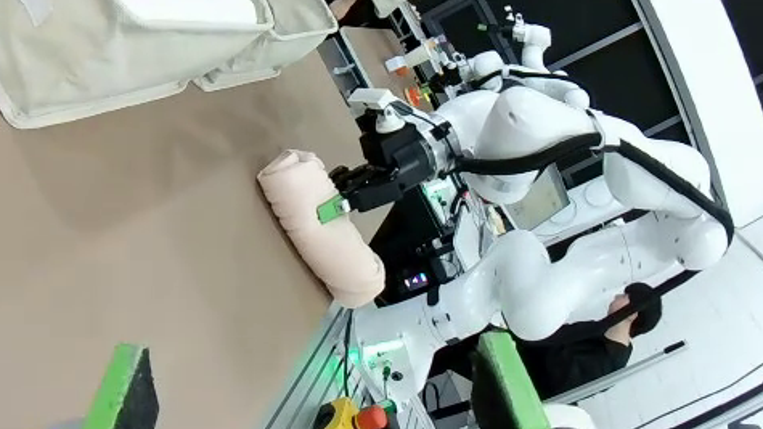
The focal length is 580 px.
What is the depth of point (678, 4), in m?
3.77
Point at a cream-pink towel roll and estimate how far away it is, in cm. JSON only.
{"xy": [294, 182], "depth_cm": 68.7}
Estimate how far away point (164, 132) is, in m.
0.57
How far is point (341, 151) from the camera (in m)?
1.03
